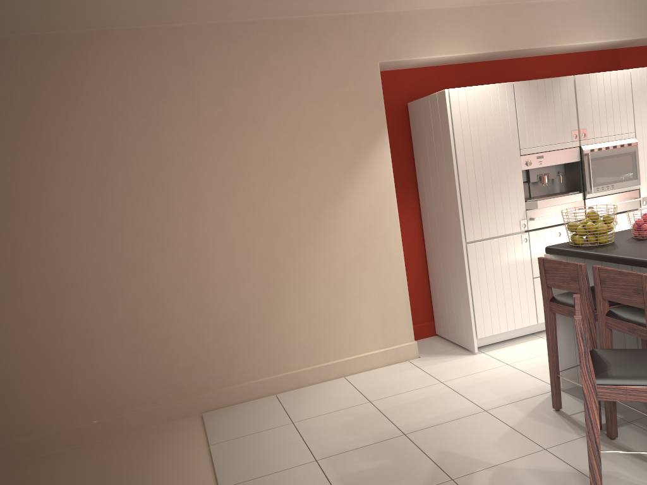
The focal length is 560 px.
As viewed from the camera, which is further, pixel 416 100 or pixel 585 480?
pixel 416 100

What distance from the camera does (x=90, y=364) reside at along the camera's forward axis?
422cm

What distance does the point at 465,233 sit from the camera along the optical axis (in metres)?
4.74

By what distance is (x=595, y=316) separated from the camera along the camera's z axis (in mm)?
3245

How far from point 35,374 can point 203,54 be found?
8.84ft

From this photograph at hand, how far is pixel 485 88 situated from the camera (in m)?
4.69

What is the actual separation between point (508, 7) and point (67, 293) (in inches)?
175

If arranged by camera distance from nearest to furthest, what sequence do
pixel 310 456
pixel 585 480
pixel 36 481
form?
1. pixel 585 480
2. pixel 310 456
3. pixel 36 481

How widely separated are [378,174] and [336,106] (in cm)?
68

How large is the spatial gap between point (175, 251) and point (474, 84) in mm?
3275

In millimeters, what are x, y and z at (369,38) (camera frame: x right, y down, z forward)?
(382, -1677, 4673)

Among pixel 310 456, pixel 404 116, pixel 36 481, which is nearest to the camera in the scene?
pixel 310 456

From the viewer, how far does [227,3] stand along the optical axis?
392 centimetres

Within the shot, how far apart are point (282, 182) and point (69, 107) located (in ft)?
5.43

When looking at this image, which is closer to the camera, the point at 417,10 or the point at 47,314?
the point at 47,314

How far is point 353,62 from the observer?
15.3 feet

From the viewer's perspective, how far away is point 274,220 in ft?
14.9

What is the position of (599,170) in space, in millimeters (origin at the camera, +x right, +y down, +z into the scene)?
(2496, -618, 5060)

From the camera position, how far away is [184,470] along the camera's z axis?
3.63m

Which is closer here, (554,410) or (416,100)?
(554,410)

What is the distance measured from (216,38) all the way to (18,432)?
329 centimetres

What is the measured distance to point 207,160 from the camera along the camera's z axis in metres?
4.37

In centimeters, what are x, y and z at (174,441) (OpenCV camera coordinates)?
(-108, 147, 406)
